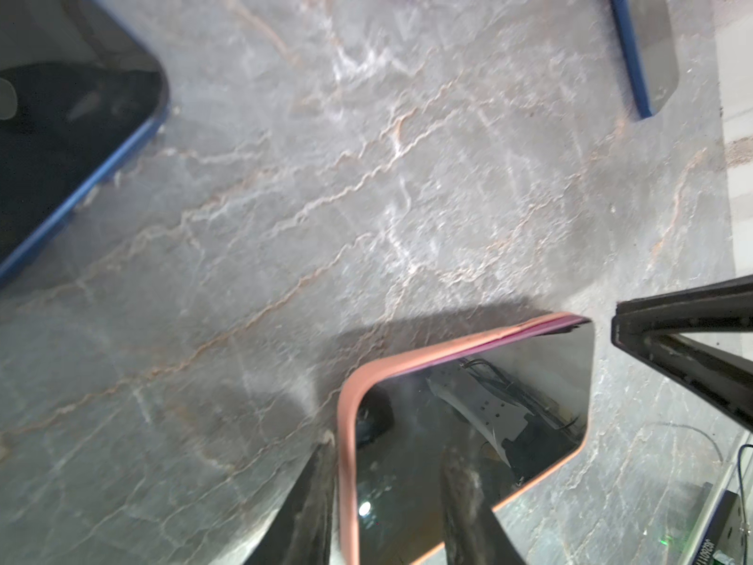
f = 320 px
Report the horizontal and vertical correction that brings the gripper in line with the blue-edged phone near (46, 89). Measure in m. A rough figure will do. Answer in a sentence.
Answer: Depth aside, aligning with the blue-edged phone near (46, 89) needs a move of 0.07 meters to the left and 0.09 meters up.
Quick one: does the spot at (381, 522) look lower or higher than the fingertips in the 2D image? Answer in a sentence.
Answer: In the 2D image, the spot at (381, 522) appears lower than the fingertips.
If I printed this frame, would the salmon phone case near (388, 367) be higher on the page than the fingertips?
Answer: Yes.
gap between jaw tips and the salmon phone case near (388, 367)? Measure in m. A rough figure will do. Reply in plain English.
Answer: Straight-line range from the fingertips to the salmon phone case: 0.03 meters.
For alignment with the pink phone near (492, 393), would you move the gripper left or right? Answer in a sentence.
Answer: The pink phone near (492, 393) is positioned to the gripper's right.
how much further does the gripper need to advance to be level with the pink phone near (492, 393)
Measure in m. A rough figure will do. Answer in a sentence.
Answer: Counting only the direction the gripper points, the pink phone near (492, 393) is ahead of the jaw tips by 0.04 meters.
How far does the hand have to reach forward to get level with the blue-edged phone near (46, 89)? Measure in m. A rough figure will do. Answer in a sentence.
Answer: The approach depth from the fingertips to the blue-edged phone near (46, 89) is about 0.02 meters.
